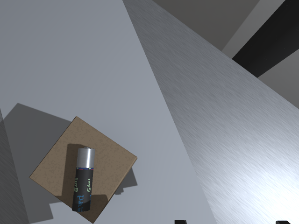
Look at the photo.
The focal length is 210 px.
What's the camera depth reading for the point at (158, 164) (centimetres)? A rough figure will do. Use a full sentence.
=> The point at (158, 164) has a depth from the camera of 28 cm.
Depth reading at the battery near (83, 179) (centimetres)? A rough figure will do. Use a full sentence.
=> From where the picture was taken, the battery near (83, 179) is about 17 cm away.
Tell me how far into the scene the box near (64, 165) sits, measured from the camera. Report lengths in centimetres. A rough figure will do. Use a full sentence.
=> The depth of the box near (64, 165) is 19 cm.
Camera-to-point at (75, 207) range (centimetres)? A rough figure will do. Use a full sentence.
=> The scene depth at the point at (75, 207) is 17 cm.
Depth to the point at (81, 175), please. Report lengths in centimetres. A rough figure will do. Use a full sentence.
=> In camera coordinates, the point at (81, 175) has a depth of 17 cm.
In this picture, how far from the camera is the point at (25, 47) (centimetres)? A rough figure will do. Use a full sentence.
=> Looking through the camera, the point at (25, 47) is about 31 cm away.
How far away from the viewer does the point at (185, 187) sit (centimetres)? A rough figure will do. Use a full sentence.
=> The range from the camera to the point at (185, 187) is 28 cm.
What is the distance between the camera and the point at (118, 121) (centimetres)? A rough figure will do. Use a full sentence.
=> The point at (118, 121) is at a depth of 30 cm.
